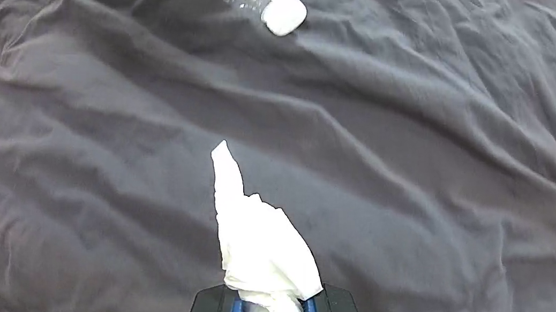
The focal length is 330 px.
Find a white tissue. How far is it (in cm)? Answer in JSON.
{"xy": [267, 262], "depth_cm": 9.6}
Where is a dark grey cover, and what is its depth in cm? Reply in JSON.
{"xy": [479, 124], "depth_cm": 20.4}
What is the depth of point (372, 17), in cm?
23.2
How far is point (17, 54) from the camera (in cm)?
24.1
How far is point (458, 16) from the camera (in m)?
0.223
